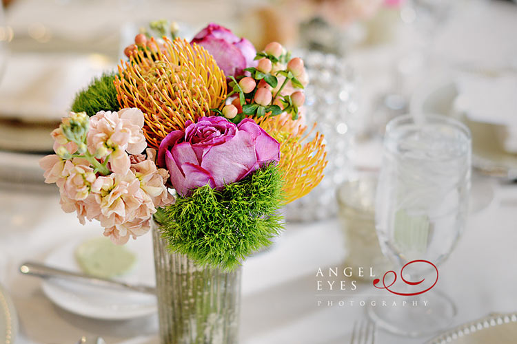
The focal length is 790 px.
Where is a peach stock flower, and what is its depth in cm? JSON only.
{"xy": [120, 180], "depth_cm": 45.9}
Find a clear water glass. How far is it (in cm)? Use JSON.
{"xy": [422, 210], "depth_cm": 57.4}
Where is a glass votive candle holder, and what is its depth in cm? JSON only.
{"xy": [361, 226], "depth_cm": 64.5}
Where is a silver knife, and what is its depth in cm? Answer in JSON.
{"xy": [79, 278], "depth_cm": 63.3}
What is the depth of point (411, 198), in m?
0.573
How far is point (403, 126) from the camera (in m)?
0.609
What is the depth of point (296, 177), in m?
0.505
